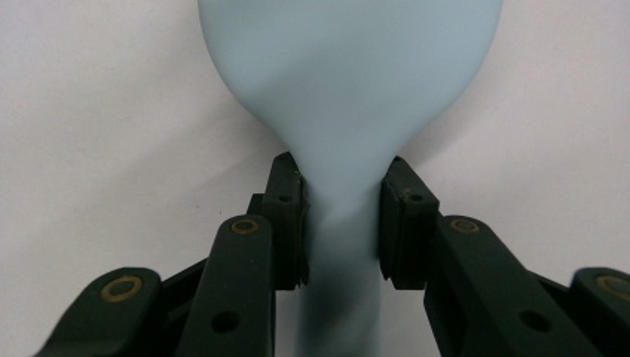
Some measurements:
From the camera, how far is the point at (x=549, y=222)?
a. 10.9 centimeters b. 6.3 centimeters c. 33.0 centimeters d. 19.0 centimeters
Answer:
a
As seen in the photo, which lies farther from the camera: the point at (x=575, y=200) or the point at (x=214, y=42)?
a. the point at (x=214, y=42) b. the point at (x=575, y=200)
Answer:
b
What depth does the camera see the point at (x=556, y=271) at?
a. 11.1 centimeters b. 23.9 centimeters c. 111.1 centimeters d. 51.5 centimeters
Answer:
a
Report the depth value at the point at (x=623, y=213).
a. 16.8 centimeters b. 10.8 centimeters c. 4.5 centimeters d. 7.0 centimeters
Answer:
b
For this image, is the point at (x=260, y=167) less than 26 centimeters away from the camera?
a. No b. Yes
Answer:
b
